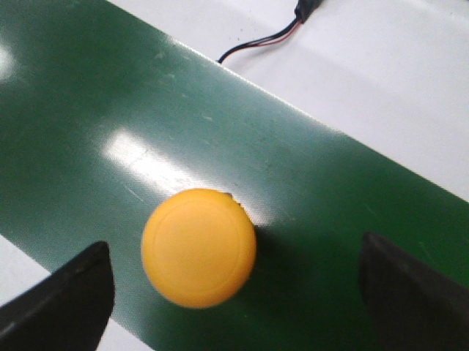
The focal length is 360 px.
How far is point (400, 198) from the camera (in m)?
0.189
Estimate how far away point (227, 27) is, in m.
0.294
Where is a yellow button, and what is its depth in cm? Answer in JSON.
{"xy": [199, 239], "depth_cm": 11.8}
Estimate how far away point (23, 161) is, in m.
0.205
